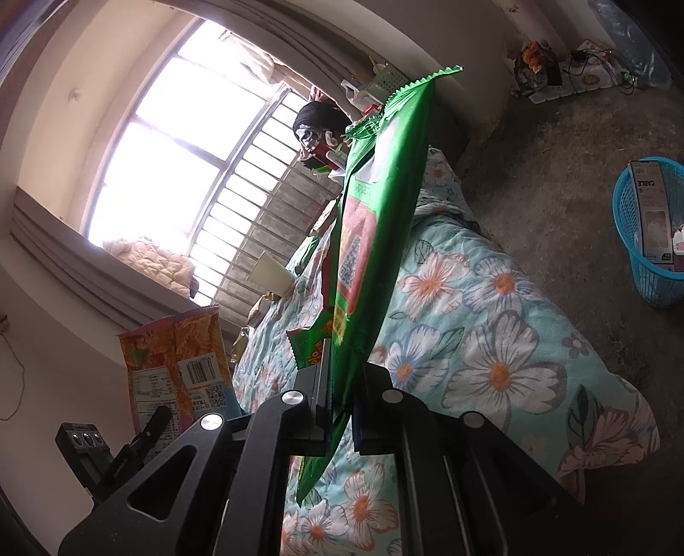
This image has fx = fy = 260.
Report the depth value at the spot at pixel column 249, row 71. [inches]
Roughly 62.3 in.
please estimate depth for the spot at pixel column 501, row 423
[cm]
Roughly 10.6 cm.
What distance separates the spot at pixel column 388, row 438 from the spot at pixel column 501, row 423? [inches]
Roughly 3.5 in.
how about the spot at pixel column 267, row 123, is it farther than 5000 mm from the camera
No.
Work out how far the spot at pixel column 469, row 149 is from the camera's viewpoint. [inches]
Roughly 41.7 in.
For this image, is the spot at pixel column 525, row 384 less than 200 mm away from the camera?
Yes.
